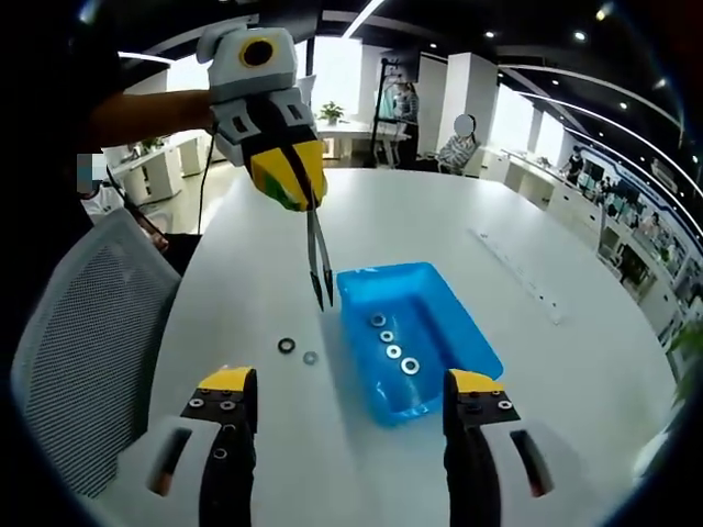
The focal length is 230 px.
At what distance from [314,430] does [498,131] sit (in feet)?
16.91

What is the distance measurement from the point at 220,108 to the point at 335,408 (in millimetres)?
281

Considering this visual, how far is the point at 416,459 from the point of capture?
0.15 meters

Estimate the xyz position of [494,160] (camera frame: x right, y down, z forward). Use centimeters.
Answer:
(195.8, -148.7, 250.8)

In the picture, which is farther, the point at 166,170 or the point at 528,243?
the point at 166,170

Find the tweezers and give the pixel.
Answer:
(313,250)

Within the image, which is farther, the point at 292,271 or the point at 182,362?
the point at 292,271

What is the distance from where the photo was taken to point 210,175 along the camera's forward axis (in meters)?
3.10

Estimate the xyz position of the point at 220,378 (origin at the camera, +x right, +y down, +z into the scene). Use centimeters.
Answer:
(-8.5, 7.0, 11.9)

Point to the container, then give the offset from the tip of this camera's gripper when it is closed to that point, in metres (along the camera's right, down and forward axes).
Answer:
(459, 329), offset (0.111, 0.004, 0.100)

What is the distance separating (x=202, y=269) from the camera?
32.0 centimetres

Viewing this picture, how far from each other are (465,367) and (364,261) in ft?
0.71

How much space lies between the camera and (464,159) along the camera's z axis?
1.82 m

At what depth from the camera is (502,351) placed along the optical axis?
0.24 m

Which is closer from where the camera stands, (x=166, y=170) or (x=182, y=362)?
(x=182, y=362)

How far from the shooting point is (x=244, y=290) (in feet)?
0.97

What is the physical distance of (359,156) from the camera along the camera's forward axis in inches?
108.71

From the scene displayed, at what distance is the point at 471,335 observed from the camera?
20.8cm

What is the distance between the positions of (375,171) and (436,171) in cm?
162.3

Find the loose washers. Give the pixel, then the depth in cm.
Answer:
(308, 357), 22.8 cm
